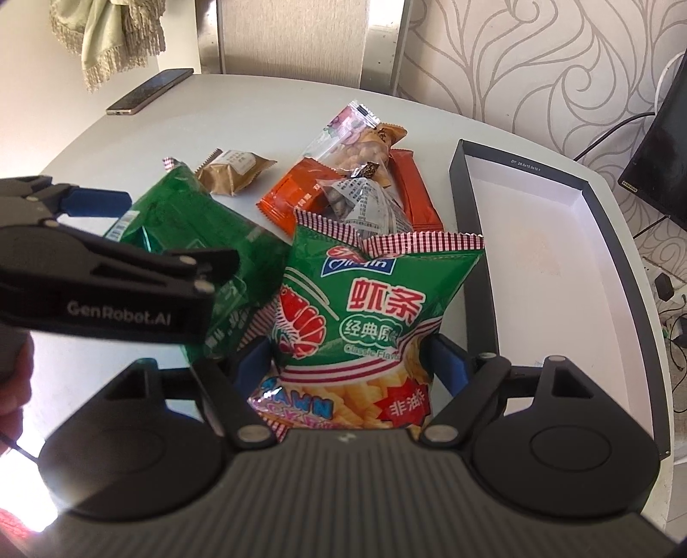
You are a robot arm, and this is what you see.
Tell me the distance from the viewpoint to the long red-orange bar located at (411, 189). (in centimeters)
27.3 cm.
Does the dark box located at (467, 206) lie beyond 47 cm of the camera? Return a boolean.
False
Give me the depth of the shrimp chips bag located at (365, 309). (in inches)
4.7 in.
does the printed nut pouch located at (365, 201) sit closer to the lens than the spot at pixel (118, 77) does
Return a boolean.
True
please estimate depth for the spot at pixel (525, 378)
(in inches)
3.1 in.
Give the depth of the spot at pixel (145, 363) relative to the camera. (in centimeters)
7.7 cm.
